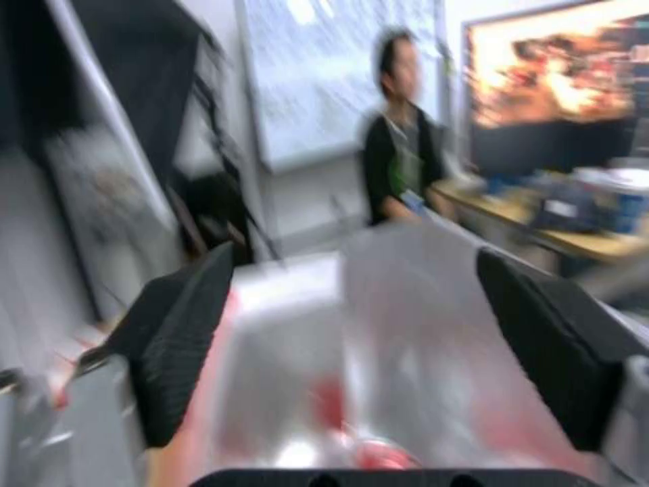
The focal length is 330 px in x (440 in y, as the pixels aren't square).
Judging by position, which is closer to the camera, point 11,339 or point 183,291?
point 183,291

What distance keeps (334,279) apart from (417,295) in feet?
0.301

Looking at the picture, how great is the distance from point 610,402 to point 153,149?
111.5 centimetres

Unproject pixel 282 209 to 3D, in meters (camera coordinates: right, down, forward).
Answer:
(-0.355, -0.209, 2.700)

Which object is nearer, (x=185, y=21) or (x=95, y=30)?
(x=95, y=30)

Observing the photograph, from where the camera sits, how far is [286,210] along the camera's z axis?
271.0 cm

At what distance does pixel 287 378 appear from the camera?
0.315 m

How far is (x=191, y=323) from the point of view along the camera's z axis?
96 millimetres

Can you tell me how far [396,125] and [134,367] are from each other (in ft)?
5.921

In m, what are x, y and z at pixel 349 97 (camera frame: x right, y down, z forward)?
(0.171, -0.811, 2.432)

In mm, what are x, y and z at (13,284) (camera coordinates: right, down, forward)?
(-762, 75, 791)

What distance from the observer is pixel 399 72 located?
1652 millimetres

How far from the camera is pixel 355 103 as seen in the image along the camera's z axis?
2.457 metres

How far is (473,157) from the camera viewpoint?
1156mm

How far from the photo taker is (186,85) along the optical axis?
1.042m

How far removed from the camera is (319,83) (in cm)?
233.8

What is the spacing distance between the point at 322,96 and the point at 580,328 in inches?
95.34

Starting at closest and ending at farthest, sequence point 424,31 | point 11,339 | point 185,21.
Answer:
point 11,339
point 185,21
point 424,31

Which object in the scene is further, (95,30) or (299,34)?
(299,34)

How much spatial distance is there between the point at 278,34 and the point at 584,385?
2408mm

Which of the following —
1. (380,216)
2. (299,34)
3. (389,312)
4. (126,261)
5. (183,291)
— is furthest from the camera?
(299,34)

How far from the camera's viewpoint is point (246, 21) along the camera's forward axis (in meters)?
2.111

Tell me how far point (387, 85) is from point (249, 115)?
3.299 ft
